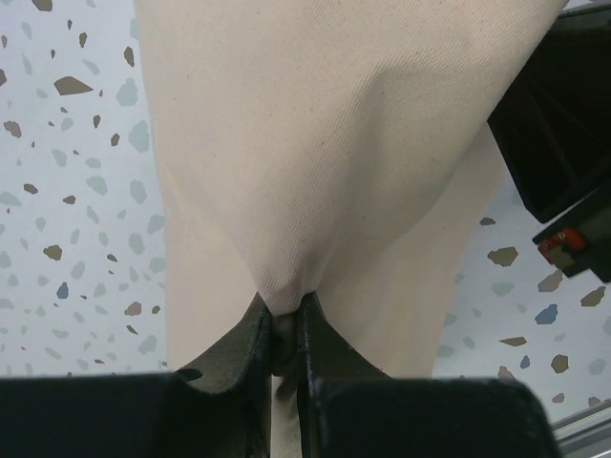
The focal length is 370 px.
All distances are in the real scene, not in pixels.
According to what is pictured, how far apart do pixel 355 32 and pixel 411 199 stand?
0.058 metres

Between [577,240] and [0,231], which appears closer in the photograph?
[577,240]

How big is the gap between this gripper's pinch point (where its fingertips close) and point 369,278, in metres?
0.033

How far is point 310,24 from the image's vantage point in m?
0.097

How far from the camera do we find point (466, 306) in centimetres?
27.9

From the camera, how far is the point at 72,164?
0.305 meters

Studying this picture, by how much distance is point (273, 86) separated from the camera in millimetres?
106

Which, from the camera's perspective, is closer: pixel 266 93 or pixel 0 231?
pixel 266 93

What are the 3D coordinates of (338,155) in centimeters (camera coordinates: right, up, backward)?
(0.7, 2.1, -10.1)

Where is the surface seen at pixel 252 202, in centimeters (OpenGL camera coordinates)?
(-1.8, 0.9, -11.3)

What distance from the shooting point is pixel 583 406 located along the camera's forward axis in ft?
0.935

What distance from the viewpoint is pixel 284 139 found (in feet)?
0.346

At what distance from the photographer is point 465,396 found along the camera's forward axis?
1.28 inches

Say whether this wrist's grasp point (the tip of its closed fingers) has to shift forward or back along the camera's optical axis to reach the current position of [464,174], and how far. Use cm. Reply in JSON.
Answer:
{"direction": "forward", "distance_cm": 8.7}

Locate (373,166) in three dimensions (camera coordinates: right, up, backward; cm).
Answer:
(1.9, 2.0, -11.3)

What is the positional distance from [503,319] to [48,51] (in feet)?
1.316

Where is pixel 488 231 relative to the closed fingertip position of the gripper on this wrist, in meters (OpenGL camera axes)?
(0.133, 0.025, -0.113)

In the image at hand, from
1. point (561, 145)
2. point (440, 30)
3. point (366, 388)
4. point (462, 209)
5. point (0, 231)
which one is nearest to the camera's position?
point (366, 388)

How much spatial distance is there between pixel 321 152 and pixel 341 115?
0.035 ft

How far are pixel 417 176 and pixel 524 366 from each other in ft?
0.795

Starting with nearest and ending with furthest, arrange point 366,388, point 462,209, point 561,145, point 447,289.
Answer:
1. point 366,388
2. point 561,145
3. point 462,209
4. point 447,289

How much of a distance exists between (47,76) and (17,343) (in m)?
0.265

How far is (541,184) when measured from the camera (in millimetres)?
126

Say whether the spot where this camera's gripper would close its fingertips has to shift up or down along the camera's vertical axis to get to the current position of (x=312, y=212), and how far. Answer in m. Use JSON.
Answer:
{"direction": "up", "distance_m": 0.030}

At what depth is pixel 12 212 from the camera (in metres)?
0.329

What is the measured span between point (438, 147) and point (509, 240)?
18.2 cm

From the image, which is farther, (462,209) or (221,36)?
(462,209)
